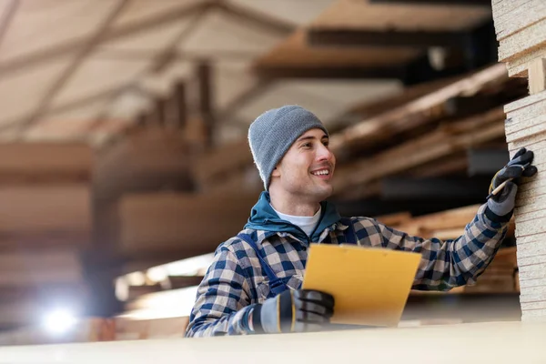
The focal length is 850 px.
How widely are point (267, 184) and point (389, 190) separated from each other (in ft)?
9.99

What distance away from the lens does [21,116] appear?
484 inches

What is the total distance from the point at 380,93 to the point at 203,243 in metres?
4.82

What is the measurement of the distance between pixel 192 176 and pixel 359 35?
3256 millimetres

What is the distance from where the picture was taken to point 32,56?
9852 mm

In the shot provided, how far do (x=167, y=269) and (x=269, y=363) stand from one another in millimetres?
6178

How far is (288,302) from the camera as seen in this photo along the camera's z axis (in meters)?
2.52

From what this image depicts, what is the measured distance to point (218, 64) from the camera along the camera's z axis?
11.7 meters

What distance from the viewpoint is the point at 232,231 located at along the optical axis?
7.98 metres

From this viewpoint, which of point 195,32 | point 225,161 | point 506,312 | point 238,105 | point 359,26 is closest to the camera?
point 506,312

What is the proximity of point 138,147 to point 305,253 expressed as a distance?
5996 millimetres

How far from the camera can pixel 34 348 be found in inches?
86.3

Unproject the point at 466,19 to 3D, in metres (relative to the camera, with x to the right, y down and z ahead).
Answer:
(1.63, -1.37, 7.16)

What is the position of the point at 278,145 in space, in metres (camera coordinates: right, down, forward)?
(0.02, -0.15, 3.40)

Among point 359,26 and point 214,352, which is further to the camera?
point 359,26

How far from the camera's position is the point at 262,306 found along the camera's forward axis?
2615 mm

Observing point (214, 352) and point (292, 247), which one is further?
point (292, 247)

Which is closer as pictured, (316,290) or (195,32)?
(316,290)

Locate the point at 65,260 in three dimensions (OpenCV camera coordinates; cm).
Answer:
(-173, 65, 708)

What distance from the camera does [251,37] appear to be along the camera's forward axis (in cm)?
1077

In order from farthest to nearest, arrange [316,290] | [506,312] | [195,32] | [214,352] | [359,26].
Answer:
1. [195,32]
2. [359,26]
3. [506,312]
4. [316,290]
5. [214,352]

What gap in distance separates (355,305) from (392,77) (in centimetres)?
594

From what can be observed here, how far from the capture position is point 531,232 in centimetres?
290
